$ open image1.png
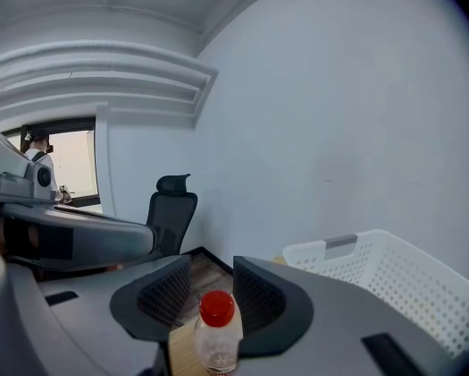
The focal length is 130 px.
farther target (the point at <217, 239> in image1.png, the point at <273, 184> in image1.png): the point at <217, 239> in image1.png
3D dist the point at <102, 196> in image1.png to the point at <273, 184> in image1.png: 1.397 m
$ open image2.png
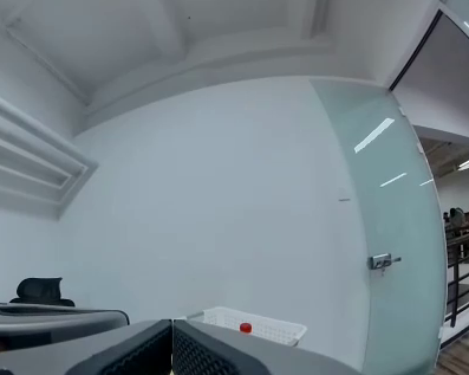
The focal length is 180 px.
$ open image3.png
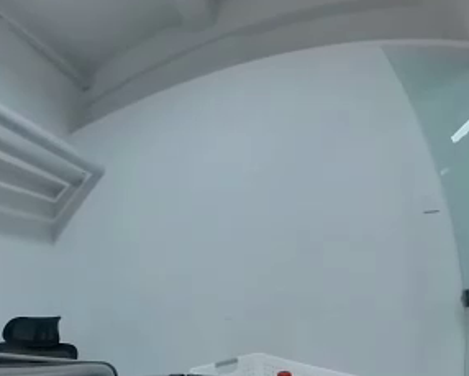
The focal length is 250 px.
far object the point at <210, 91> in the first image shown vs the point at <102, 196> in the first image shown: the point at <210, 91> in the first image shown
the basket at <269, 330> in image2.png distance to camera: 0.474 m
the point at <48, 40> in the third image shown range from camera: 1.753 m
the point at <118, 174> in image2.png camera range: 1.250 m
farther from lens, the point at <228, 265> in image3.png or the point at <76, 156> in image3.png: the point at <76, 156> in image3.png
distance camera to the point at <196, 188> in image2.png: 1.207 m
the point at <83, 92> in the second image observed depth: 1.657 m
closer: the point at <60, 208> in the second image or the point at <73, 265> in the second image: the point at <73, 265> in the second image
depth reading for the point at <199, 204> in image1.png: 1.569 m
